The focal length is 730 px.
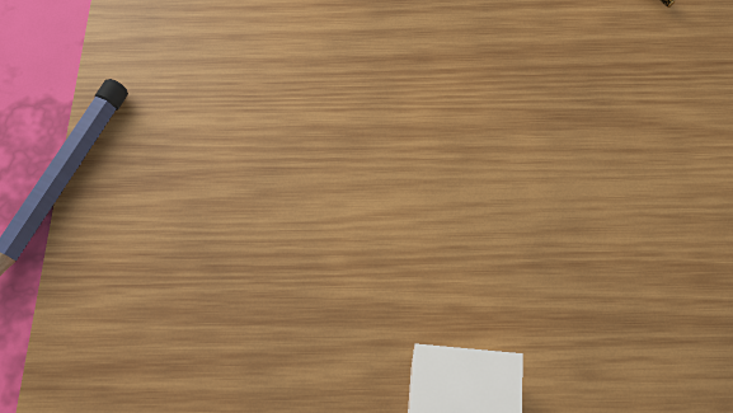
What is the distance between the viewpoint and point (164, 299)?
0.271 meters

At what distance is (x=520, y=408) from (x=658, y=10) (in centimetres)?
19.4

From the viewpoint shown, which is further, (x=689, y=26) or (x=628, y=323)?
(x=689, y=26)

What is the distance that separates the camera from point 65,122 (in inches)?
11.94

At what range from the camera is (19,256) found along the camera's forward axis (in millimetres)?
278

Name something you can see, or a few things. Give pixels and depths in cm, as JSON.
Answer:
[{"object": "block", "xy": [464, 393], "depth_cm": 22.2}, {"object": "pencil", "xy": [52, 182], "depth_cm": 28.0}]

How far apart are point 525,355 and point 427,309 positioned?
0.038 metres

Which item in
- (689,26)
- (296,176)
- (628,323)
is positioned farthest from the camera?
(689,26)

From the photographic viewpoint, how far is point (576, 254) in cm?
27.4

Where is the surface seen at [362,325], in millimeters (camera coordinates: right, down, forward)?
(-1, 44, 265)

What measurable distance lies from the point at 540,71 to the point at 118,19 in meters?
0.185

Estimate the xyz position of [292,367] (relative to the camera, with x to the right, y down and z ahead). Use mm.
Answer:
(-26, 58, 260)

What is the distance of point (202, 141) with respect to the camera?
0.974 ft

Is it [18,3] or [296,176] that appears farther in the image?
[18,3]

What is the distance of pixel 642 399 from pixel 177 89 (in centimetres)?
21.8

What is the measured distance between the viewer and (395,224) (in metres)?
0.281

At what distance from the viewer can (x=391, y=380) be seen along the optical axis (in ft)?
0.844

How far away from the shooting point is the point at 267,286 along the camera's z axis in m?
0.272
